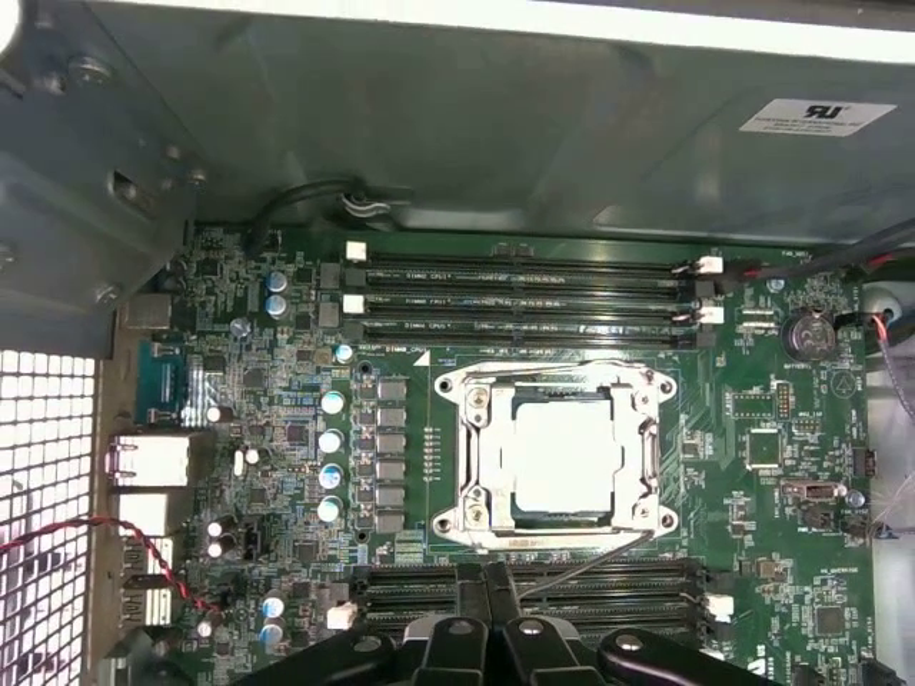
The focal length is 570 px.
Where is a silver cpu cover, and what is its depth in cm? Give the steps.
Position in the image: (558, 439)
Edge pixels: (458, 456), (659, 454)
Size in pixels = √((659 - 458)² + (456 - 454)²) = 201 px
Actual size ≈ 8.3 cm
Distance from the camera = focal length · actual size / size in pixels = 570 · 8.3 / 201 = 23.5 cm
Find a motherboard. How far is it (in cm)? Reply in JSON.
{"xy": [421, 403], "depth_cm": 22.8}
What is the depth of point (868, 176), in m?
0.17
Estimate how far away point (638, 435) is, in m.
0.23
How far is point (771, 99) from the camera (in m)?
0.13
